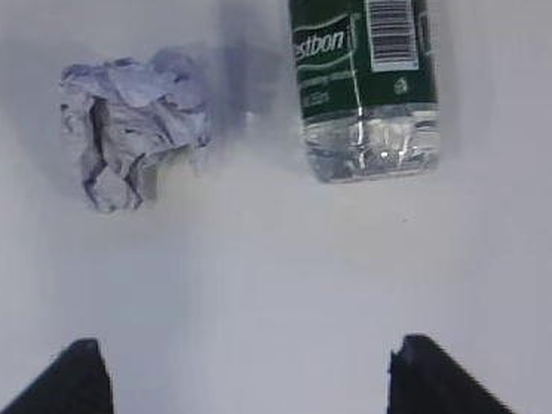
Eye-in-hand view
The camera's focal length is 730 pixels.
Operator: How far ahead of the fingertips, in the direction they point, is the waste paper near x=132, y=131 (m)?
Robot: Along the tool axis, the waste paper near x=132, y=131 sits beyond the tool tip by 0.191 metres.
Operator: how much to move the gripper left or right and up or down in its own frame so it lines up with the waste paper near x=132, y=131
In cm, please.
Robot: The alignment correction needed for the waste paper near x=132, y=131 in the gripper's own frame is 4.4 centimetres to the left and 2.4 centimetres down.
